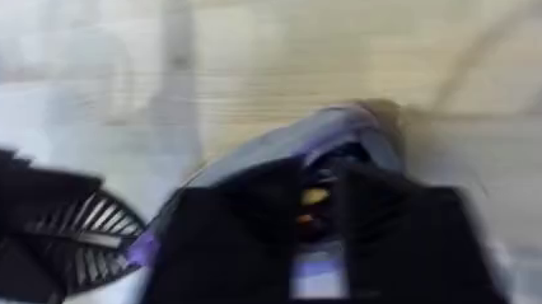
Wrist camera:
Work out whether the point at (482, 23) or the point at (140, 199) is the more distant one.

The point at (140, 199) is the farther one.

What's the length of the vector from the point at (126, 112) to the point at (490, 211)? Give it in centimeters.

Straight line: 31.0 centimeters.

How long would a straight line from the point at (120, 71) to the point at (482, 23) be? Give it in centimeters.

That's roughly 30.0 centimeters.

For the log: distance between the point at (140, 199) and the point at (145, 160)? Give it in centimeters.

Roughly 3.7 centimeters in a straight line.

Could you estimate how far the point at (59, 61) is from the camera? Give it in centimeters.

45.3 centimeters.

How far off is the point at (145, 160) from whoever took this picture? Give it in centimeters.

Depth: 42.6 centimeters.

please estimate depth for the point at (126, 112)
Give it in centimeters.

It's about 42.6 centimeters away.

